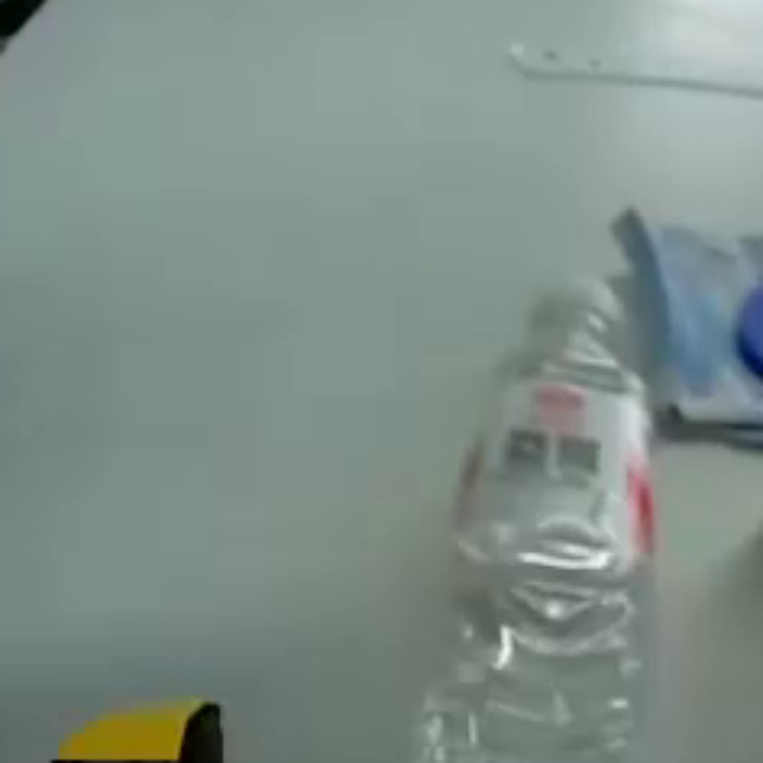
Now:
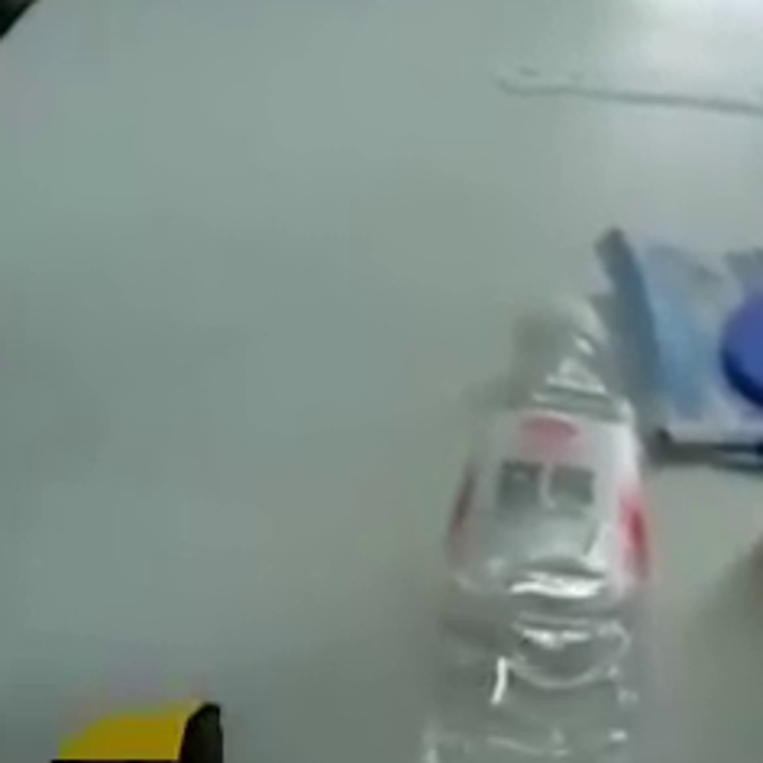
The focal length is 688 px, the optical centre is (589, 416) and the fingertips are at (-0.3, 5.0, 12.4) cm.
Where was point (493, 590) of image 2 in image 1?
[499, 558]
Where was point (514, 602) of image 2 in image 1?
[520, 570]
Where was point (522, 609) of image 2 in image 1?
[527, 577]
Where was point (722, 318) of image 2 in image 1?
[736, 300]
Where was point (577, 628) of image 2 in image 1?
[581, 598]
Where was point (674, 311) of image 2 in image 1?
[687, 293]
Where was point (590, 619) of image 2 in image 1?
[595, 588]
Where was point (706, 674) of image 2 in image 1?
[713, 649]
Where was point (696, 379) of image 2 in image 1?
[709, 359]
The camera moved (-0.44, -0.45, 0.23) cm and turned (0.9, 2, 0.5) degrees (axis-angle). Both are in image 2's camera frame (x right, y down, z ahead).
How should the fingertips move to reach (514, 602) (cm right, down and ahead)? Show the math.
Same point in image 1: (520, 570)
Lens distortion: too large to triangulate
Estimated depth ≈ 16.2 cm
Right of the camera = (x - centre x) * depth / focal length = (514 - 589) * 16.2 / 688 = -1.8 cm
Down from the camera = (y - centre y) * depth / focal length = (602 - 416) * 16.2 / 688 = 4.4 cm
Offset = (right, down, depth) - fingertips = (-1.8, 4.4, 16.2) - (-0.3, 5.0, 12.4) = (-1.5, -0.6, 3.8) cm
Between the fingers? no
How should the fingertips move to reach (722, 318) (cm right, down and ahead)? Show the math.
Same point in image 1: (736, 300)
Lens distortion: too large to triangulate
Estimated depth ≈ 31.0 cm
Right of the camera = (x - centre x) * depth / focal length = (722 - 589) * 31.0 / 688 = 6.0 cm
Down from the camera = (y - centre y) * depth / focal length = (318 - 416) * 31.0 / 688 = -4.4 cm
Offset = (right, down, depth) - fingertips = (6.0, -4.4, 31.0) - (-0.3, 5.0, 12.4) = (6.3, -9.4, 18.6) cm
Between the fingers? no
